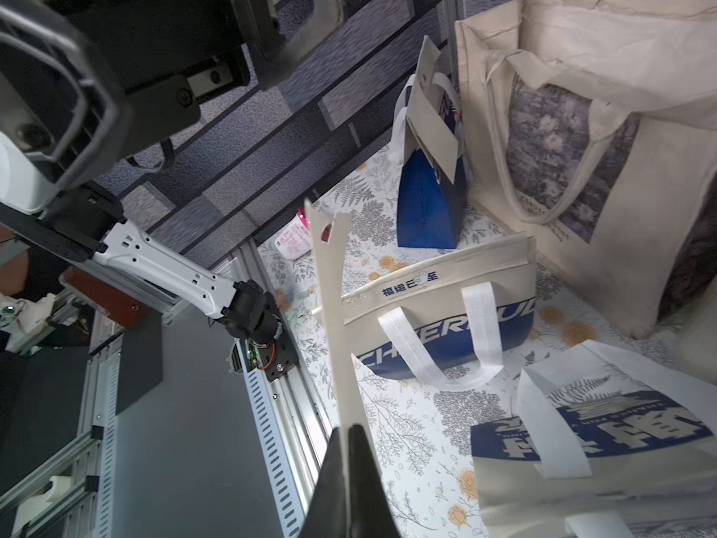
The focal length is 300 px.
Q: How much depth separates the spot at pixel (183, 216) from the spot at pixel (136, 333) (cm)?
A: 11.7
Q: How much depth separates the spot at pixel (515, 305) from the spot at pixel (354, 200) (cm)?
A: 45.5
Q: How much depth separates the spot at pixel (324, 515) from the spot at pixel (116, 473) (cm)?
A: 54.7
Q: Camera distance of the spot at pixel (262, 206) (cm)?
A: 80.7
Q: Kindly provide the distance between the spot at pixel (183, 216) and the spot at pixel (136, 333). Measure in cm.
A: 37.9
